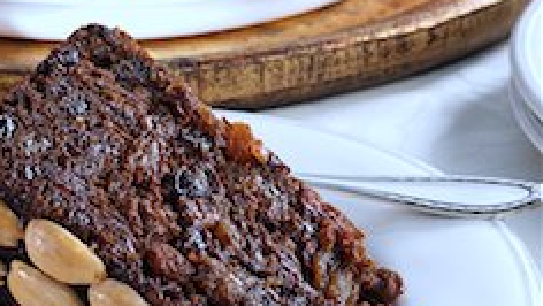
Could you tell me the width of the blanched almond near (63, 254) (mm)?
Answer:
Approx. 12 mm.
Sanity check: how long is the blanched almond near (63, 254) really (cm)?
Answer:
Approx. 2.3 cm.
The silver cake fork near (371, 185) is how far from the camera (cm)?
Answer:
Approx. 73.0 cm.
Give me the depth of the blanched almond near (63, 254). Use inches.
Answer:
Approx. 26.3 in.
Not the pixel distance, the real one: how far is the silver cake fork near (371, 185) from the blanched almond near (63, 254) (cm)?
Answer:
Approx. 10.6 cm.
